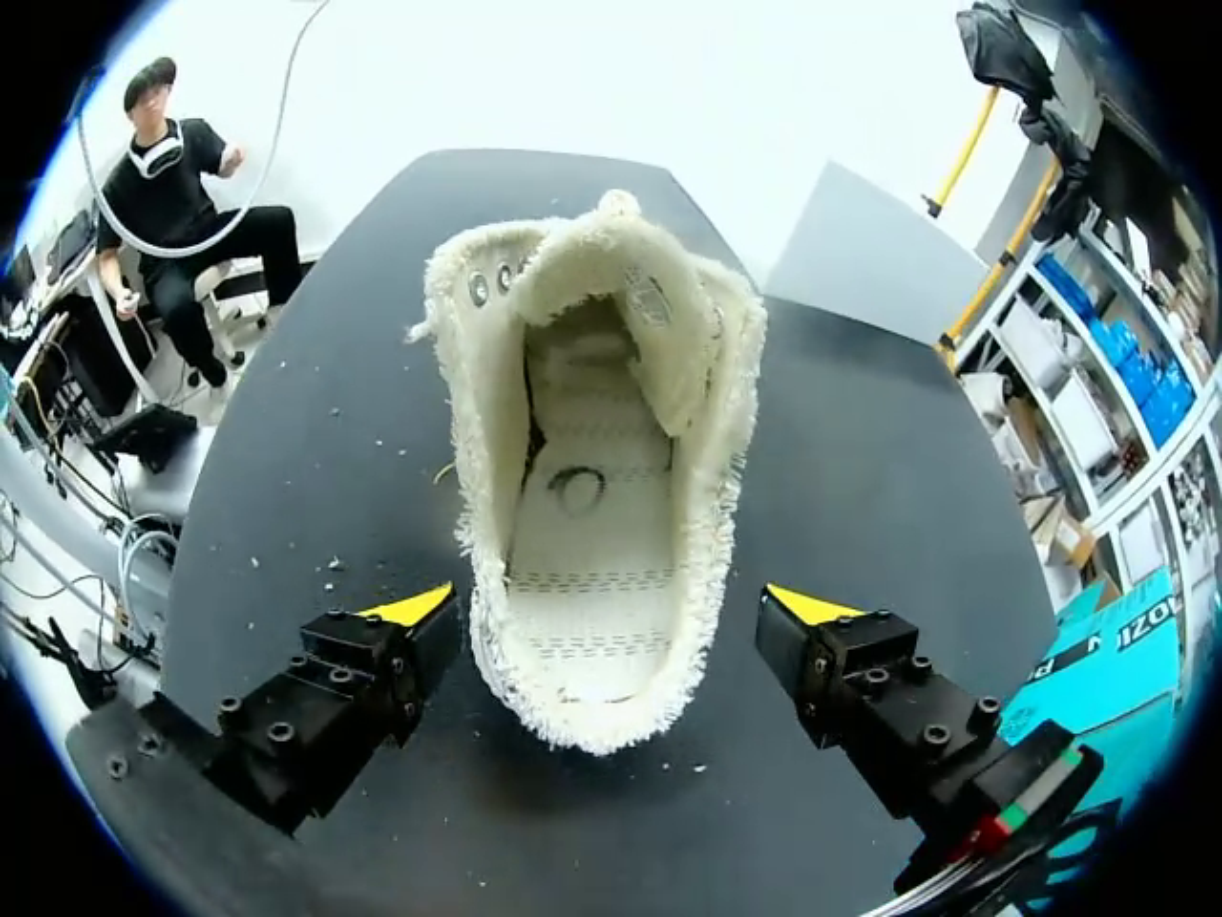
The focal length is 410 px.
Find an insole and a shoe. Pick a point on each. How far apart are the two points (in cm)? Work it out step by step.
Insole: at (592, 562), depth ≈ 14.7 cm
Shoe: at (600, 348), depth ≈ 19.3 cm
Offset in the image plane ≈ 9.2 cm
Depth offset = 19.3 − 14.7 = 4.6 cm
Total distance = √(offset in the image plane² + depth offset²) = √(9.2² + 4.6²) = 10.3 cm
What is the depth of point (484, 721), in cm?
11.4
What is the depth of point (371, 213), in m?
0.300
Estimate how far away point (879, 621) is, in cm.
7.1
